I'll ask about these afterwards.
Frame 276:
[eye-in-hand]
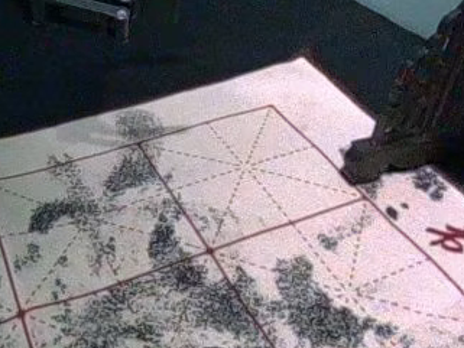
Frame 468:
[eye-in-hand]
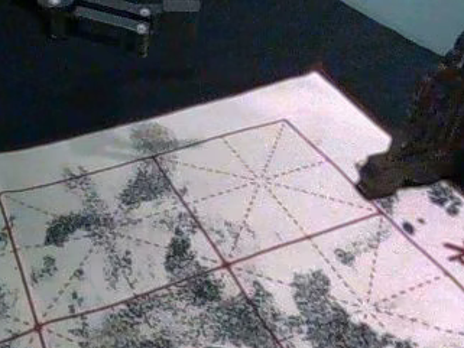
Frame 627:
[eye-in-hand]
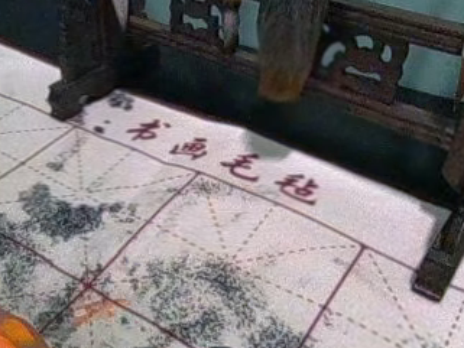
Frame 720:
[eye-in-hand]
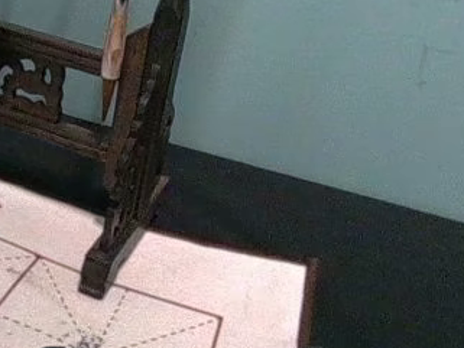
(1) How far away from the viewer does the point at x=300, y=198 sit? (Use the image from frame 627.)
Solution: approximately 12.7 in
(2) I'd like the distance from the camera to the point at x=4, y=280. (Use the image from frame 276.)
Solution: approximately 10.5 in
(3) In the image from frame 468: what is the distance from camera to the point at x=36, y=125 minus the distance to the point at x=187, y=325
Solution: approximately 4.4 in
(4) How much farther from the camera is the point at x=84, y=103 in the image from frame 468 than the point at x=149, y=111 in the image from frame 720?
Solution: 5.2 in
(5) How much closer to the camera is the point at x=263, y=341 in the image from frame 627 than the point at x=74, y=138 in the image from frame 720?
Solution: 1.8 in
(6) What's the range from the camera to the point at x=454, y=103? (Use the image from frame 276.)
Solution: approximately 12.6 in
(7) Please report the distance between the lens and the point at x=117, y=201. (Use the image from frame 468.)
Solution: approximately 12.8 in
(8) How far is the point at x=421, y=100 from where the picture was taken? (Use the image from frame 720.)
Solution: approximately 15.8 in
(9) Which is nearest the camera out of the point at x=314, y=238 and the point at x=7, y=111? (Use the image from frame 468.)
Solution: the point at x=314, y=238
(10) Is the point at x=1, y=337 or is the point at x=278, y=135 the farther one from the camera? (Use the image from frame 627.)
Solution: the point at x=278, y=135
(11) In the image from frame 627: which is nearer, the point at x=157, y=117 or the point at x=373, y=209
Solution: the point at x=373, y=209
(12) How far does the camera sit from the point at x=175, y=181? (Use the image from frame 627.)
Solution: approximately 13.0 in
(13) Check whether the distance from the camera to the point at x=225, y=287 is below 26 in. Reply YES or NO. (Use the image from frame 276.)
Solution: YES
